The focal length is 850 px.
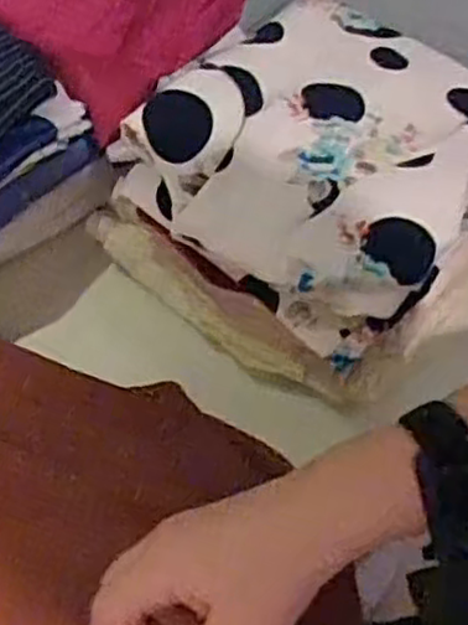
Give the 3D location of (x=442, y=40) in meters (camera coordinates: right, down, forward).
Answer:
(0.266, -0.348, 1.086)

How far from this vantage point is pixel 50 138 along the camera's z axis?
0.558 metres

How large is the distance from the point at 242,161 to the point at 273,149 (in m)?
0.022

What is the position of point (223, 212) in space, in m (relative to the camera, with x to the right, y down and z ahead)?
(-0.007, -0.061, 0.511)

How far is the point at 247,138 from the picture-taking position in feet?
1.771

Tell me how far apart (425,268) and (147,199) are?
0.175m

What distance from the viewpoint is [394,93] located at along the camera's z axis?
0.593 metres

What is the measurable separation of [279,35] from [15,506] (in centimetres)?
36.0

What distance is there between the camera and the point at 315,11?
61.8 cm

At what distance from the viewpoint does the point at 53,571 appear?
51.0cm

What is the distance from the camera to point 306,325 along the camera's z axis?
53.0 centimetres

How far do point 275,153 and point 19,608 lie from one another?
0.308 metres

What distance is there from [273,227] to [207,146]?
0.249 feet

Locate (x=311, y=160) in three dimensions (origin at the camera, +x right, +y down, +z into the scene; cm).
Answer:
(4.8, -9.6, 53.7)

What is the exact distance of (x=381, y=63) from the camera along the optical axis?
59.6 centimetres

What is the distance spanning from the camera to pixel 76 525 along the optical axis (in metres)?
0.519

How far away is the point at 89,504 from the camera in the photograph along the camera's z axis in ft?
1.717

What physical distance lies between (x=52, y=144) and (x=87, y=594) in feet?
0.942
